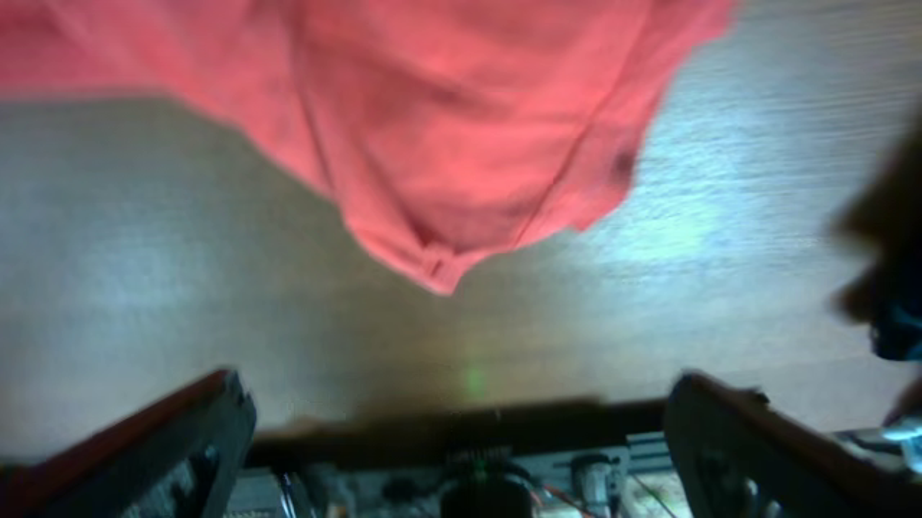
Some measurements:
Along the approach direction, how far is the cloth at <453, 112> past the fingertips? Give it in centimetres. Roughly is fine. Digits only.
11
What left/right and up/down correction puts the cloth at <453, 112> dead ahead of the jaws? Give it in centimetres. Roughly is fine.
left 0 and up 5
